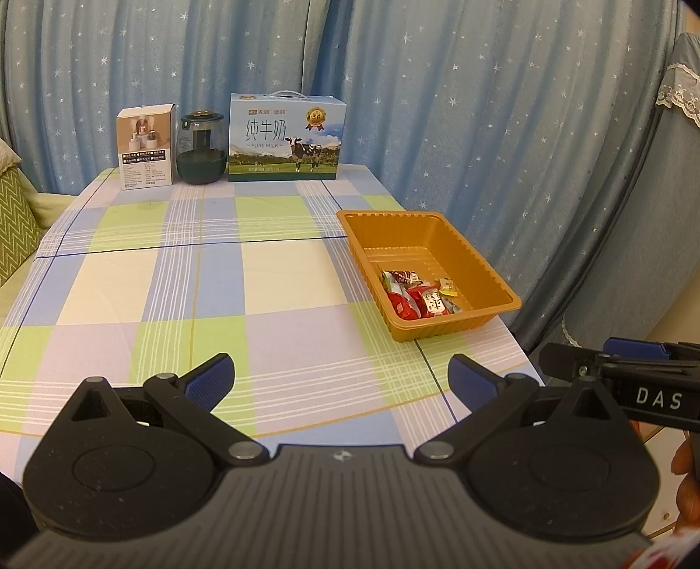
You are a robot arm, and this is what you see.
Q: Checking: how far is the point at [243, 121] from my camera right now? Tell me briefly.
A: The camera sees the point at [243, 121] at a depth of 66.3 centimetres.
Q: Checking: how far is the point at [407, 335] from my camera right now? Tell me briefly.
A: The camera sees the point at [407, 335] at a depth of 41.7 centimetres.
Q: Checking: how far is the point at [235, 301] from my camera right now? Tell me briefly.
A: The camera sees the point at [235, 301] at a depth of 44.4 centimetres.
Q: Checking: how far is the point at [318, 44] from my camera right now? Tell me briefly.
A: The camera sees the point at [318, 44] at a depth of 73.0 centimetres.
Q: Checking: how far is the point at [393, 72] from my camera right now? Tell me briefly.
A: The camera sees the point at [393, 72] at a depth of 82.4 centimetres.
Q: Checking: how far is the point at [511, 215] from my camera right now? Tell me briefly.
A: The camera sees the point at [511, 215] at a depth of 112.9 centimetres.
Q: How far does the camera sit from the point at [320, 286]? Tell me briefly.
A: The estimated depth of the point at [320, 286] from the camera is 50.0 centimetres.
